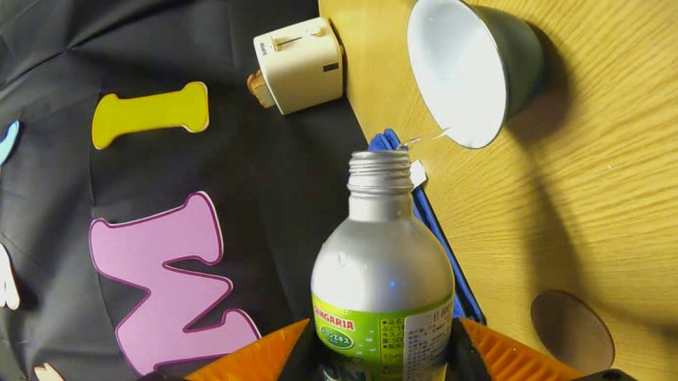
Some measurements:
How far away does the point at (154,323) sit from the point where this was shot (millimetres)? 470 mm
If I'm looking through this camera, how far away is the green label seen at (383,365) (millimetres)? 101 mm
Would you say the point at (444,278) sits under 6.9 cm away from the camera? No
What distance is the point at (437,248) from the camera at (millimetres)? 113 mm
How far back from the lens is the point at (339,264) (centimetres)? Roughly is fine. 11 cm
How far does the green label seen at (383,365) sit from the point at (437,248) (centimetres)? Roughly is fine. 6 cm
